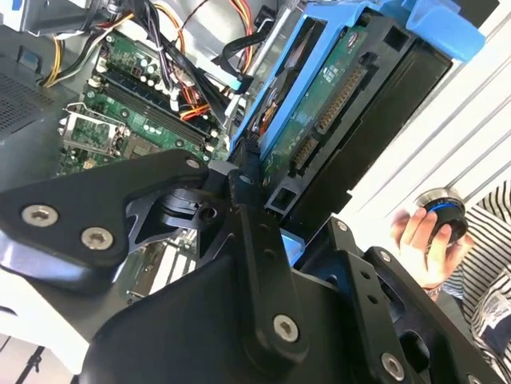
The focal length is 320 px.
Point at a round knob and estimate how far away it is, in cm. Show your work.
Position in the image: (442, 202)
Opposite edges: (433, 189), (456, 240)
Size in pixels = sqrt((456 - 433)^2 + (240 - 189)^2) = 56 px
Physical size ≈ 7.6 cm
Distance = focal length * physical size / size in pixels = 320 * 7.6 / 56 = 43.4 cm
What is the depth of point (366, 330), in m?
0.071
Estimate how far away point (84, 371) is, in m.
0.050
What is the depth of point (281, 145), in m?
0.139
